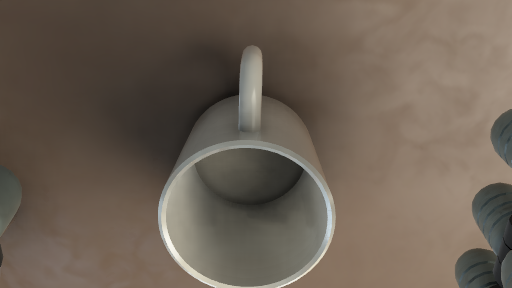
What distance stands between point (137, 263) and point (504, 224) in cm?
26.1

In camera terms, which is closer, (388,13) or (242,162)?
(388,13)

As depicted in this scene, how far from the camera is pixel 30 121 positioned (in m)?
0.295

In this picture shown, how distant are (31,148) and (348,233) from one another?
23.8cm

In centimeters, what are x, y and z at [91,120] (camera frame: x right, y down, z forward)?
(-11.2, -1.6, 29.5)

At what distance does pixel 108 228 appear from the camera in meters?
0.327

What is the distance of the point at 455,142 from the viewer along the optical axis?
0.299 metres

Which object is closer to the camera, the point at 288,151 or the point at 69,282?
the point at 288,151

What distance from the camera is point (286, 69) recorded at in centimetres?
28.1

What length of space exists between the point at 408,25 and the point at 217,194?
0.555 feet

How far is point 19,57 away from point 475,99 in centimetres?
29.9

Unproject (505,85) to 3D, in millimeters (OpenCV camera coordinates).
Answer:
(164, -38, 284)

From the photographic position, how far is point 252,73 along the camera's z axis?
206 millimetres

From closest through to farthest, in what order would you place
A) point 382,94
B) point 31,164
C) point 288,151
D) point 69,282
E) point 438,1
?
point 288,151 → point 438,1 → point 382,94 → point 31,164 → point 69,282

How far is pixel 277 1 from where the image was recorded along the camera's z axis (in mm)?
265

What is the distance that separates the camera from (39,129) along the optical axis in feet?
0.976

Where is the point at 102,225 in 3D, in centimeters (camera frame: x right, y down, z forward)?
(-11.6, 6.2, 32.6)

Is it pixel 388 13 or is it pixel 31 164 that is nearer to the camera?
pixel 388 13

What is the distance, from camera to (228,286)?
9.23 inches

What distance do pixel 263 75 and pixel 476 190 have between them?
0.176 metres

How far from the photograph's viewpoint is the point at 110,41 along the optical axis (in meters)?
0.274

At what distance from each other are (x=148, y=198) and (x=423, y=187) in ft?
0.657

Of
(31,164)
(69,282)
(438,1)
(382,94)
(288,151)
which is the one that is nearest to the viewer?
(288,151)
